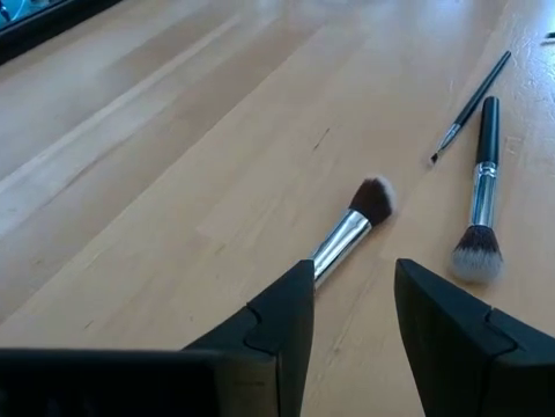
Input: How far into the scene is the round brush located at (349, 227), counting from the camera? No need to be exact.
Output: 18 centimetres
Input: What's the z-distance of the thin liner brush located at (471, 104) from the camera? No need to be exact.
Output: 24 centimetres
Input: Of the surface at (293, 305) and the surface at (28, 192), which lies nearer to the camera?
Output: the surface at (293, 305)
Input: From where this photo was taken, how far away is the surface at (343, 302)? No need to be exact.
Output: 16 centimetres
